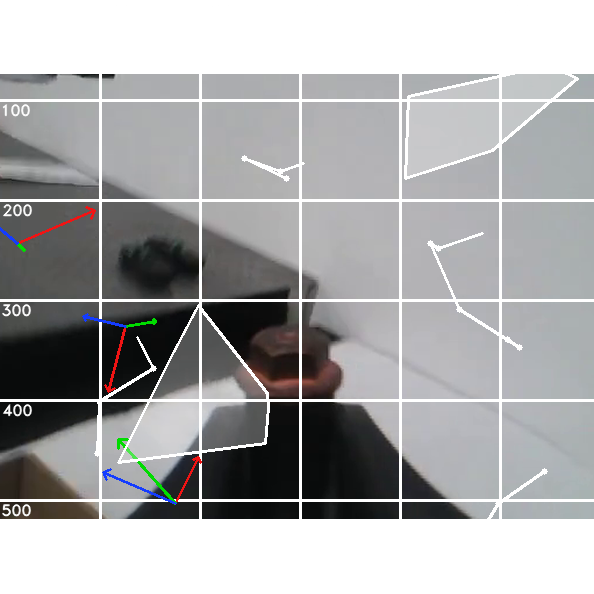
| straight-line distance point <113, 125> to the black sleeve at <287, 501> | 115.7 cm. |
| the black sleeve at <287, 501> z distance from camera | 10.6 cm. |
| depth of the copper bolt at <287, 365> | 10.2 cm. |
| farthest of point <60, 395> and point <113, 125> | Point <113, 125>. |
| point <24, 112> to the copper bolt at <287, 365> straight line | 154.7 cm. |
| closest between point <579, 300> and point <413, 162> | Point <579, 300>. |
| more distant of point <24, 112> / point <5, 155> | Point <24, 112>. |
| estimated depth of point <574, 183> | 60.3 cm. |
